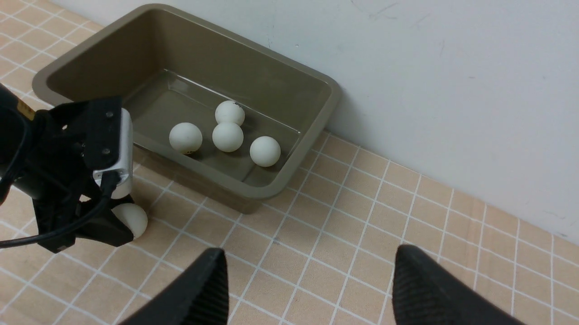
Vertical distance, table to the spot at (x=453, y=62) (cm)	17.4
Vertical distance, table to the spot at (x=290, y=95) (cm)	4.8
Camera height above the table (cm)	42.4
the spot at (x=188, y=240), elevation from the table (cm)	0.0
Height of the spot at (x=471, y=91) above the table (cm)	14.8
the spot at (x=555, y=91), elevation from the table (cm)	18.8
